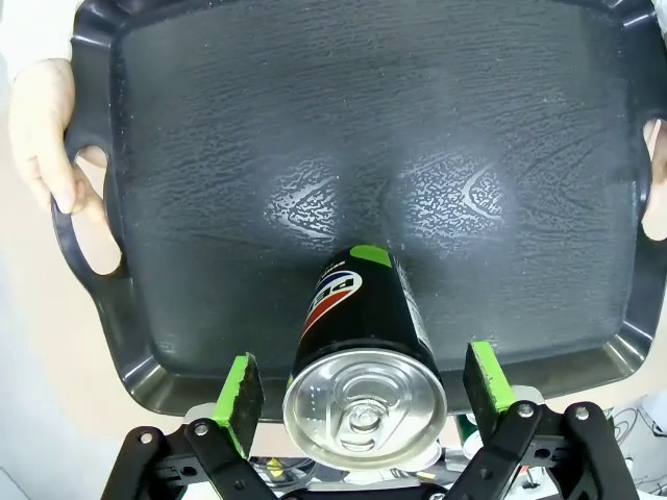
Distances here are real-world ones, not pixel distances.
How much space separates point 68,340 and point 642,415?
2605mm

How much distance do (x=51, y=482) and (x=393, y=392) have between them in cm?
78.8

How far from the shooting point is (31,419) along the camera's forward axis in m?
0.538

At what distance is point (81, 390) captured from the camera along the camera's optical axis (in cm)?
52.1

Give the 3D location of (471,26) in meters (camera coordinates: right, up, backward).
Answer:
(0.098, 0.180, -0.229)

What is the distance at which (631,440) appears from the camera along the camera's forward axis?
1.656 m

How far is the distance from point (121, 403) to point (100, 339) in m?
0.125

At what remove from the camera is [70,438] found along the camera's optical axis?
1.822 ft

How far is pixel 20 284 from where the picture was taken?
457 mm

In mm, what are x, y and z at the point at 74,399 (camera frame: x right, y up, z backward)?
(-481, -239, -531)

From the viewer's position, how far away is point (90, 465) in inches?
22.60

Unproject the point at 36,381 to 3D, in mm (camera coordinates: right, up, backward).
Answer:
(-567, -213, -516)

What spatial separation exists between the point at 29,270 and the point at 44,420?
33.6 cm

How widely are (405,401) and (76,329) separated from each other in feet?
1.814

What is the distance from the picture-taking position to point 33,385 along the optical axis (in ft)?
1.698

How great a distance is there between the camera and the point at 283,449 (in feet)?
1.733

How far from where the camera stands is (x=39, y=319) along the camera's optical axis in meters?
0.477
